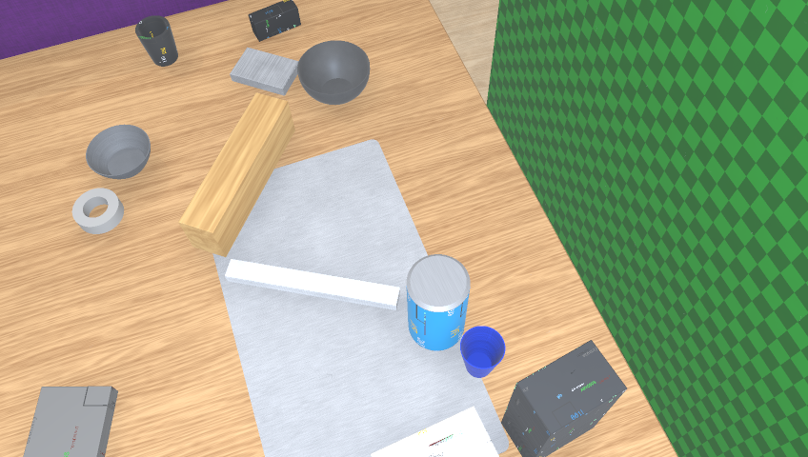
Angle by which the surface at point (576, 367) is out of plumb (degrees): 90
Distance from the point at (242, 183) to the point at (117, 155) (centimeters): 22
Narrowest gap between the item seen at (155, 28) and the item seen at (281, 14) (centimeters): 11
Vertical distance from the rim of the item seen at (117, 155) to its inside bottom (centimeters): 3
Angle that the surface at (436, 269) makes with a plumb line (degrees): 90
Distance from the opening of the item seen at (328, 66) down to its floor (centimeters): 5
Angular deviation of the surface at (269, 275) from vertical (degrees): 90
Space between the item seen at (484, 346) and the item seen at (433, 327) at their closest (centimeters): 1
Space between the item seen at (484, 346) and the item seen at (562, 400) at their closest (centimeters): 4
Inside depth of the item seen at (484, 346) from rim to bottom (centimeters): 6
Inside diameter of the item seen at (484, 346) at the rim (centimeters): 5
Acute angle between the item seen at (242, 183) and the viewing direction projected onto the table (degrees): 22
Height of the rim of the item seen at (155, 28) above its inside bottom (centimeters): 6
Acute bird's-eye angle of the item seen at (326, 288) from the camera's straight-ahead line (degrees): 77
